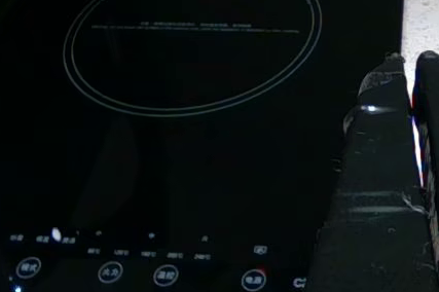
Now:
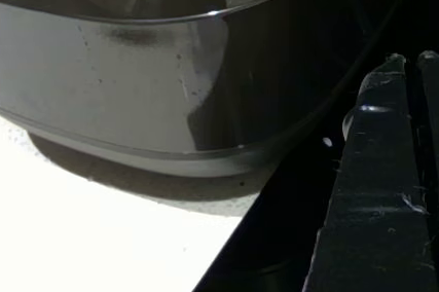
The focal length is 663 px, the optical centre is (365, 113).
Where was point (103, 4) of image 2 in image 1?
out of view
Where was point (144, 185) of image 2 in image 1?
out of view
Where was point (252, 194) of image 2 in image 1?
out of view
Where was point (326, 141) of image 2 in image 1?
out of view
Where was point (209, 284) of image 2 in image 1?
out of view
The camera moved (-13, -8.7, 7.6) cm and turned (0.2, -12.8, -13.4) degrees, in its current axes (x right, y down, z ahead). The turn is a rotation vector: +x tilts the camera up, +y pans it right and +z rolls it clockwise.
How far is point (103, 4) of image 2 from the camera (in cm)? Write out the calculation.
In image 1: out of view, so can't triangulate
Depth: about 29.5 cm
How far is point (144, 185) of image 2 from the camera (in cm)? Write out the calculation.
In image 1: out of view, so can't triangulate
Depth: about 41.8 cm
